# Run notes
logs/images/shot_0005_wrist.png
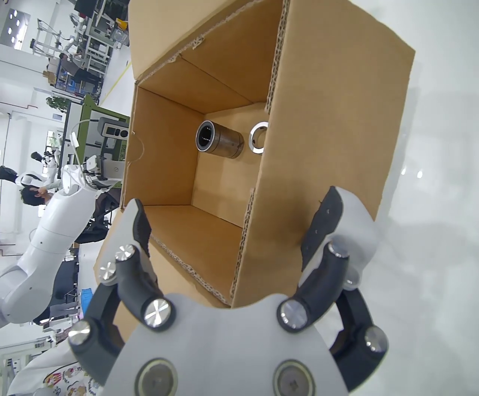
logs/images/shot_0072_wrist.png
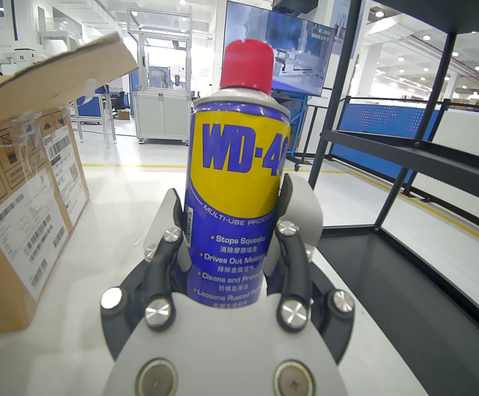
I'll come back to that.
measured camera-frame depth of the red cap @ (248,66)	91 mm
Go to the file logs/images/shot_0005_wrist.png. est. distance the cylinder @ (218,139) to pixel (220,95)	79 mm
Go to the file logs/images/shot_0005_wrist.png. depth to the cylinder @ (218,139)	281 mm
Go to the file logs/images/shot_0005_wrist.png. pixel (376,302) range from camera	183 mm
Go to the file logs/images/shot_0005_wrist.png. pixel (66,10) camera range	3781 mm
